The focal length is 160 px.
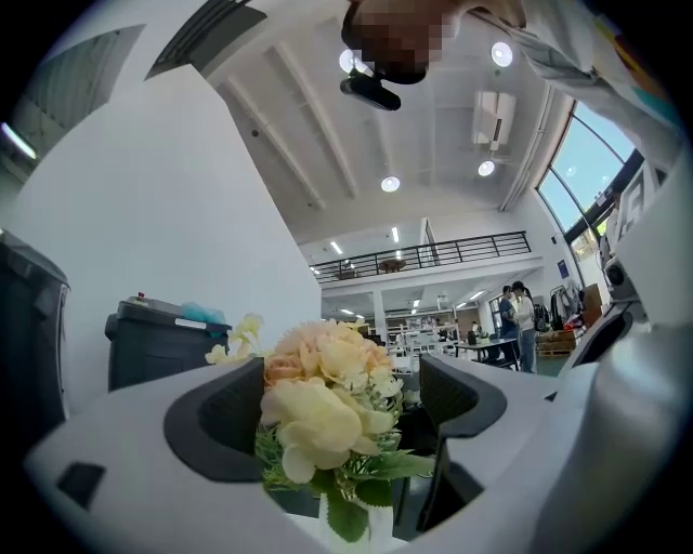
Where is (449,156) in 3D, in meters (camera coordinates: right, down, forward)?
(3.146, -3.750, 3.780)

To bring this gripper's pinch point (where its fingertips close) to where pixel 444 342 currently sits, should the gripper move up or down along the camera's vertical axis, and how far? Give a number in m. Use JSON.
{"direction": "down", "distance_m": 1.521}

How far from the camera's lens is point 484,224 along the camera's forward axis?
4.242 m

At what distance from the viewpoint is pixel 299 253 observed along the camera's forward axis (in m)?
2.745

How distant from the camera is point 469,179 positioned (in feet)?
14.231

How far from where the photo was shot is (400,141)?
144.70 inches

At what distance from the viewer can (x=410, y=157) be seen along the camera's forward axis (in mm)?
4101

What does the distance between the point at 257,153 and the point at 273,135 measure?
80.4 centimetres

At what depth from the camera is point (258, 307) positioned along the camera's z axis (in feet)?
5.647

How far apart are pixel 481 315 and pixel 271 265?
8117 mm

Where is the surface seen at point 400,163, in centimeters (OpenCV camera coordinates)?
(167.3, -360.0, 433.4)

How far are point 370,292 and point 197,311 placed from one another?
440.2 cm

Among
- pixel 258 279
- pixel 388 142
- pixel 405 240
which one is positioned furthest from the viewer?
pixel 405 240

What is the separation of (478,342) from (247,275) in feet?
10.606

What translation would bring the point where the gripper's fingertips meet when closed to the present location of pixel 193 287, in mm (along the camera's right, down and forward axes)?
(-1248, 10, 934)

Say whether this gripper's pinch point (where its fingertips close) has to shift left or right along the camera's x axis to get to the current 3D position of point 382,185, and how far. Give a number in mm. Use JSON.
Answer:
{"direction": "right", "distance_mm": 966}

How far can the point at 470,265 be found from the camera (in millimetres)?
3869

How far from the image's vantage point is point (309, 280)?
2961 millimetres

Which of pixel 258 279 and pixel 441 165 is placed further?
pixel 441 165

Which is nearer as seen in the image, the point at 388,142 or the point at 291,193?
the point at 388,142

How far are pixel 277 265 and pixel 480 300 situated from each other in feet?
25.664

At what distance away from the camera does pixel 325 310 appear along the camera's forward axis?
6.770 meters

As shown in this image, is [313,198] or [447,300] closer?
[447,300]

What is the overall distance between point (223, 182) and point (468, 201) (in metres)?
6.427

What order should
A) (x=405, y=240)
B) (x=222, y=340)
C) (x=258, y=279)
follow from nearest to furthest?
(x=222, y=340)
(x=258, y=279)
(x=405, y=240)

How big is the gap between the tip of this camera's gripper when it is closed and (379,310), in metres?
4.439

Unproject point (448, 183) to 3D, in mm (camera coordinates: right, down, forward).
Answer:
(3568, -3354, 4672)
